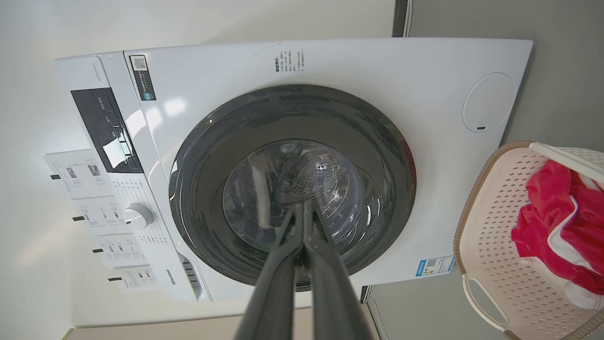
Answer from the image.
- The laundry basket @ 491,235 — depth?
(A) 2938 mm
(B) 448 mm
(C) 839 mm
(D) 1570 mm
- (B)
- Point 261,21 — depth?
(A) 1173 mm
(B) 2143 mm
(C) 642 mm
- (C)
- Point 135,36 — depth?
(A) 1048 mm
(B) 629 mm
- (B)
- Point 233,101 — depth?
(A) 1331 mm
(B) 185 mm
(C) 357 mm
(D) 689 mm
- (C)
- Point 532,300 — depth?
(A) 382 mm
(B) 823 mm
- (A)
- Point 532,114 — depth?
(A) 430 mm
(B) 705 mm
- (A)
